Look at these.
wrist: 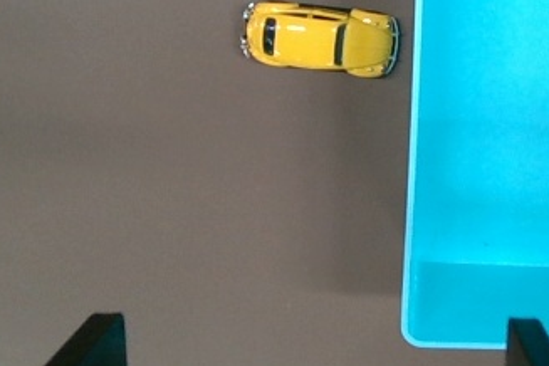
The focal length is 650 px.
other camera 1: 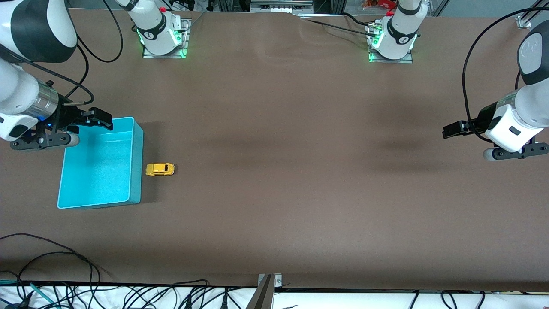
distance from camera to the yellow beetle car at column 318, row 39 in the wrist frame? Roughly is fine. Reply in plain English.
Looks like 451 mm.
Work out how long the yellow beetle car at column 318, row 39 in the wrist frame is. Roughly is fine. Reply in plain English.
Best guess, 113 mm.
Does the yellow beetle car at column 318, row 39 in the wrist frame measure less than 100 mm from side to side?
yes
